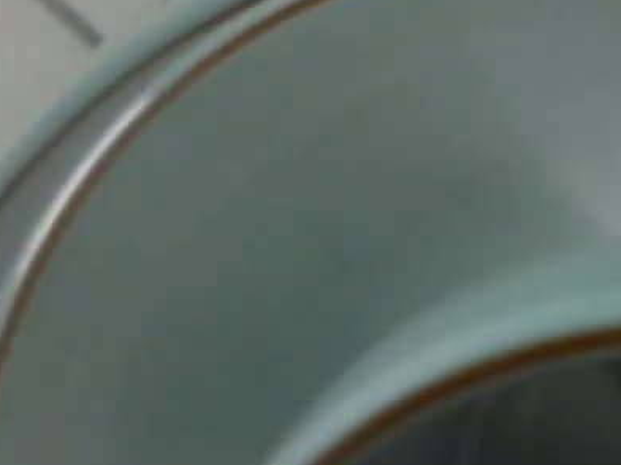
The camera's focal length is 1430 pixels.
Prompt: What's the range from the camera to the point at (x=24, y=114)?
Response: About 208 millimeters.

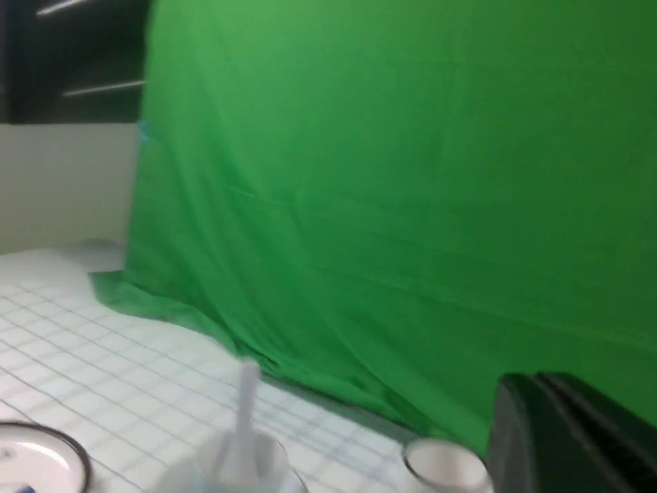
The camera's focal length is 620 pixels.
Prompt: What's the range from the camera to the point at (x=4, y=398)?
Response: About 665 millimeters.

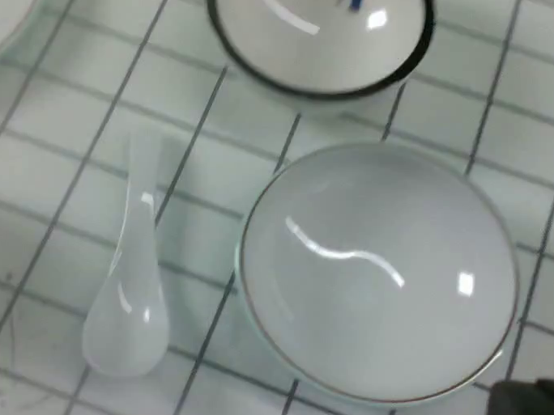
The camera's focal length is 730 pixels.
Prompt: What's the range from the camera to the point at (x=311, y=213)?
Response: About 388 millimeters.

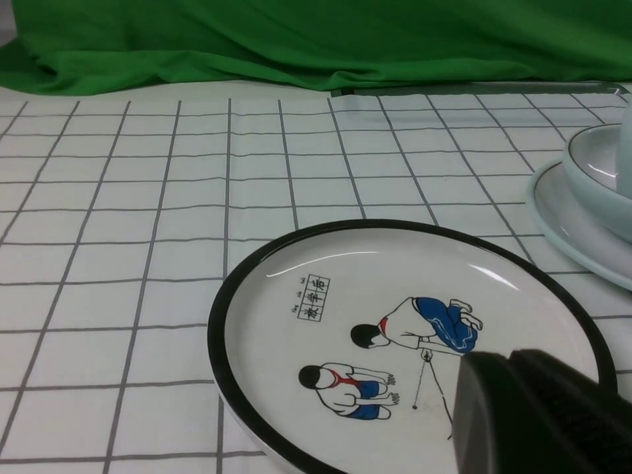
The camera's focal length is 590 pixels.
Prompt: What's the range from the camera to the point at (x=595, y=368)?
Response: About 279 millimeters.

